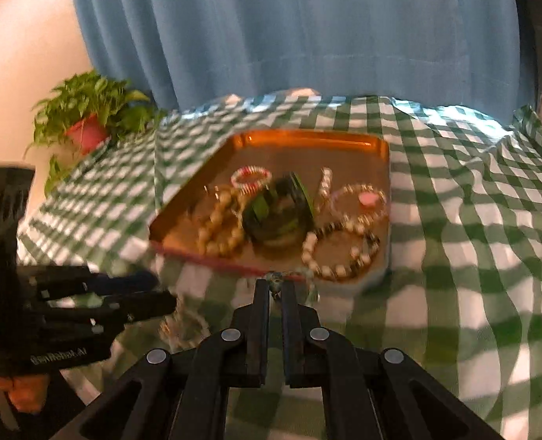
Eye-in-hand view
Operator: Would you say pixel <362, 160> lies more than 45 centimeters from where the camera is? (yes/no)
Robot: No
Operator: Would you say pixel <227, 344> lies more than 17 centimeters from where the camera is? (yes/no)
Robot: No
Operator: Would you say pixel <143, 181> lies more than 60 centimeters from where the camera is? (yes/no)
Robot: No
Operator: Would you say pixel <425, 252> lies more than 36 centimeters from where the camera is? (yes/no)
Robot: No
